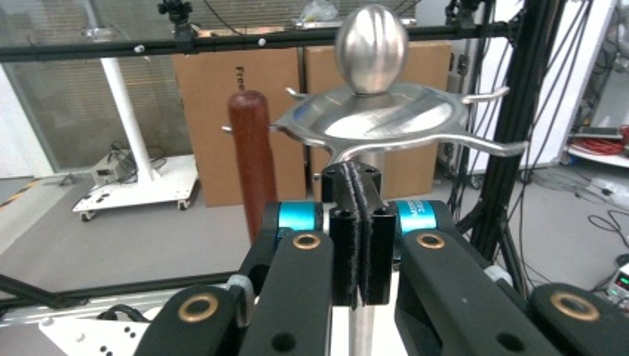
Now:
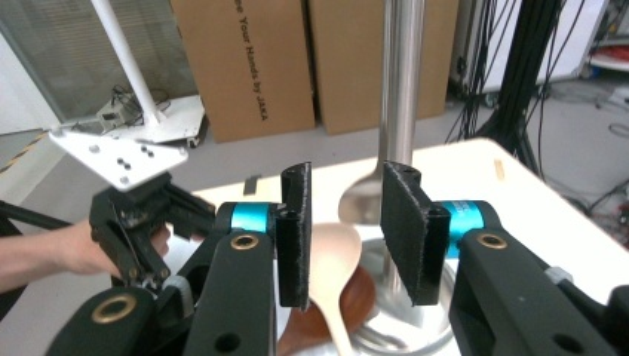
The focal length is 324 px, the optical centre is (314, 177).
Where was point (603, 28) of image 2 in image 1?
[578, 121]
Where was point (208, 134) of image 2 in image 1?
[199, 197]
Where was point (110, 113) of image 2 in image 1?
[105, 169]
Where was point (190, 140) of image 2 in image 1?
[181, 202]
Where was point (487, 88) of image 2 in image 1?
[472, 170]
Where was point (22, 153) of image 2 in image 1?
[9, 202]
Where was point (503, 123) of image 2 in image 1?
[486, 216]
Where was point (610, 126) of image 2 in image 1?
[589, 217]
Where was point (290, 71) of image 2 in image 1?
[284, 144]
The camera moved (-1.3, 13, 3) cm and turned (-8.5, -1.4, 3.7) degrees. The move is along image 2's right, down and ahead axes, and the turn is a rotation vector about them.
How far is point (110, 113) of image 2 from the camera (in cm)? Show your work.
In image 1: (105, 169)
Lens distortion: small
Corrected for the turn = (105, 169) rotated by (8.5, 1.4, -3.7) degrees = (112, 134)
Disparity in y = 134 − 113 = 21 px
Pixels from centre = 134 − 177 = -43 px
Depth = (focal length × move down − pixels from centre × move ahead) ÷ disparity = (324 × 13 − (-43) × 3) ÷ 21 = (4212 − (-129)) ÷ 21 = 4341 ÷ 21 = 206.7 cm
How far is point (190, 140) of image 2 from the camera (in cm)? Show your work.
In image 1: (181, 202)
Lens distortion: small
Corrected for the turn = (181, 202) rotated by (8.5, 1.4, -3.7) degrees = (191, 162)
Disparity in y = 162 − 140 = 22 px
Pixels from centre = 162 − 177 = -15 px
Depth = (focal length × move down − pixels from centre × move ahead) ÷ disparity = (324 × 13 − (-15) × 3) ÷ 22 = (4212 − (-45)) ÷ 22 = 4257 ÷ 22 = 193.5 cm
